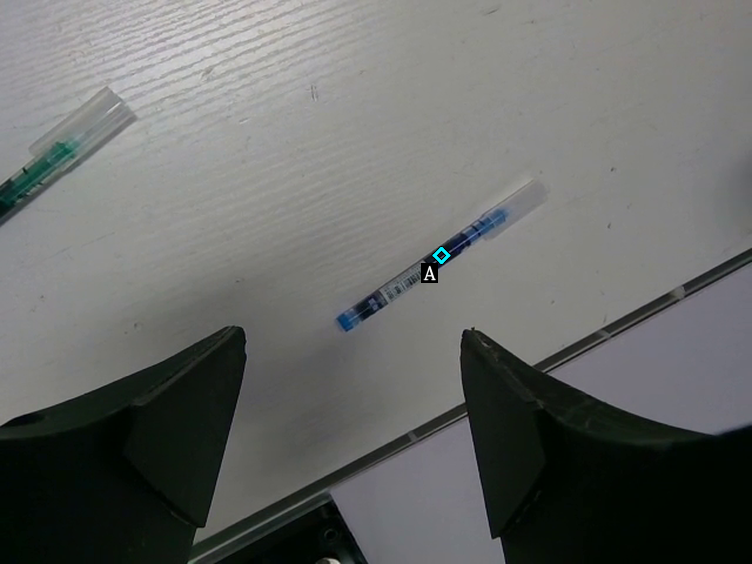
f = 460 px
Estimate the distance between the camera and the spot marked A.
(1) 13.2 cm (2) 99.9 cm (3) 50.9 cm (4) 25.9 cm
4
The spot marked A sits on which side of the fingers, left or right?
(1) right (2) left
1
